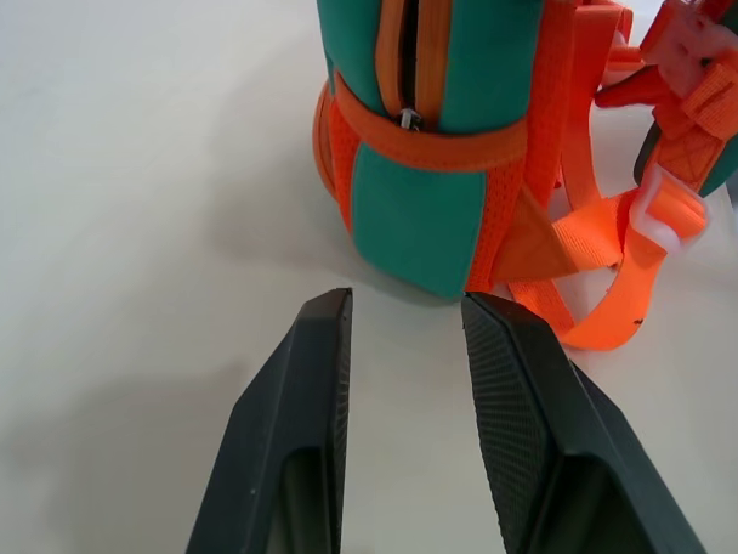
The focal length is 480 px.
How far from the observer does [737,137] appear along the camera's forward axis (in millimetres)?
176

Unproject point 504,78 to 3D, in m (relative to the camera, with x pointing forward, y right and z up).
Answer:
(0.123, 0.035, 0.052)

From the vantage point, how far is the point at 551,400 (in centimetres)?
6.2

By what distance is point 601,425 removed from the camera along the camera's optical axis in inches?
2.36

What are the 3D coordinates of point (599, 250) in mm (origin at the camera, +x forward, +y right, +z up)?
(197, 96, 11)

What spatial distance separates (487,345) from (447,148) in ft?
0.246

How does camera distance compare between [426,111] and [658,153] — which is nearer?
[426,111]

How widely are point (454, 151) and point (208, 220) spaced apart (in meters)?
0.137

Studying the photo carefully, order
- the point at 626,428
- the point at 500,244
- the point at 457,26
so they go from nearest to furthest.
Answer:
the point at 626,428 < the point at 457,26 < the point at 500,244

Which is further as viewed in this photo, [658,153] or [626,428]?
[658,153]

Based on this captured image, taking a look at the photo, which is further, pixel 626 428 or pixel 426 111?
pixel 426 111

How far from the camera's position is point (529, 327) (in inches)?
2.90

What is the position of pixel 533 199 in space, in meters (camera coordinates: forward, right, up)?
(0.156, 0.054, 0.025)

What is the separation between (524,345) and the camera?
0.070 meters

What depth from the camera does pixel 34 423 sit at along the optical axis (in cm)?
17.1

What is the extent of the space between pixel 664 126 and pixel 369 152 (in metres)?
0.129

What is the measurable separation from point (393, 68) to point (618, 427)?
0.105 meters

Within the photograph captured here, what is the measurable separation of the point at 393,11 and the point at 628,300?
154 mm

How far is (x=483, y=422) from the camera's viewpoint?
84 millimetres

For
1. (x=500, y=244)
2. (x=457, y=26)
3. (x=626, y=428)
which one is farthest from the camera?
(x=500, y=244)

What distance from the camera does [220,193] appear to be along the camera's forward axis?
23.5cm

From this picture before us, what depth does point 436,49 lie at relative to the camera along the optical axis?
11.9 centimetres

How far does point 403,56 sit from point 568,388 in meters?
0.099
